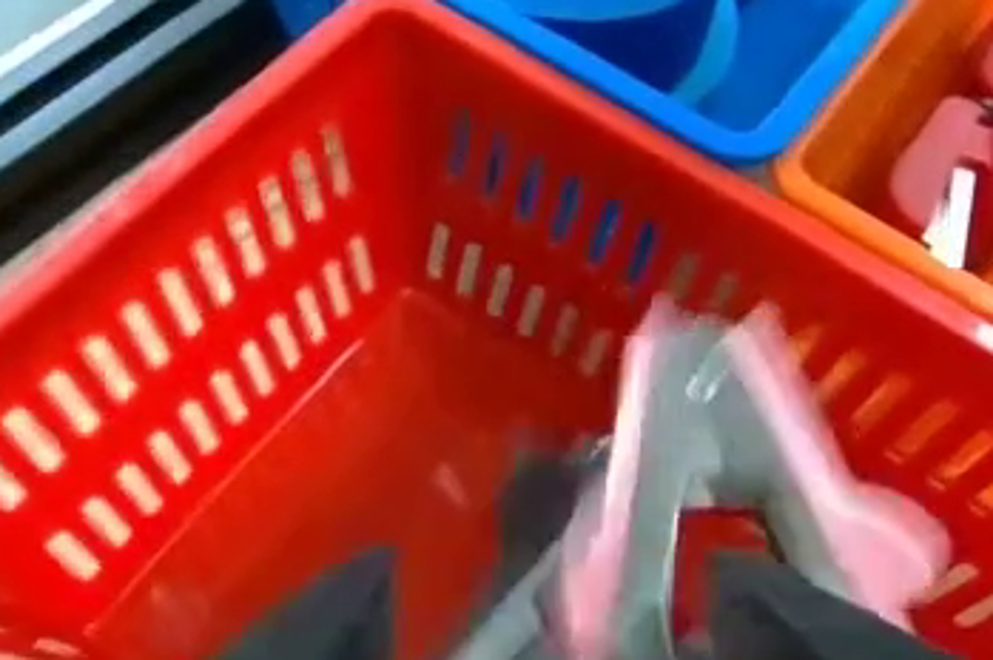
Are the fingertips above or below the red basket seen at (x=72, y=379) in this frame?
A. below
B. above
A. below
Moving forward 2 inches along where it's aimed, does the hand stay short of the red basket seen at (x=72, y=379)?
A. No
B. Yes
A. No
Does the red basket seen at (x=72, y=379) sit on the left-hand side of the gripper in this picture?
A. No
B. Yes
B. Yes
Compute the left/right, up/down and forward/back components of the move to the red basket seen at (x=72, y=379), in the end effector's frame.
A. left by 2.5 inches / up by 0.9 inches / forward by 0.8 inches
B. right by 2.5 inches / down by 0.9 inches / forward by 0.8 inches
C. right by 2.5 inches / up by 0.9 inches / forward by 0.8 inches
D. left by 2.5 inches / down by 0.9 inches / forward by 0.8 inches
A. left by 2.5 inches / up by 0.9 inches / forward by 0.8 inches
